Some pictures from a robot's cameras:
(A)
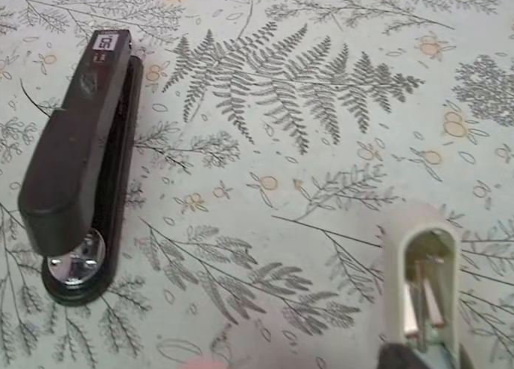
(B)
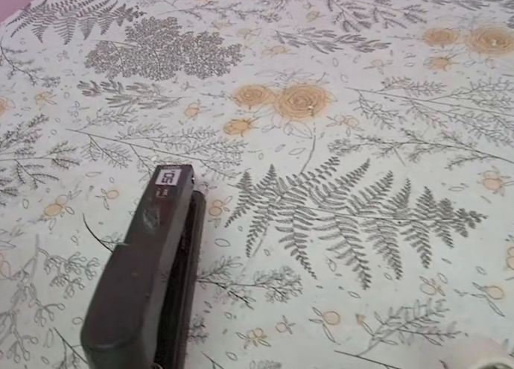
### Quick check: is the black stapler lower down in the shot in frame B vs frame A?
Yes

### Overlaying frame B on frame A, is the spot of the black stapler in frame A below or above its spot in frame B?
Above

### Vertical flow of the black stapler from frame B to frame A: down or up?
Up

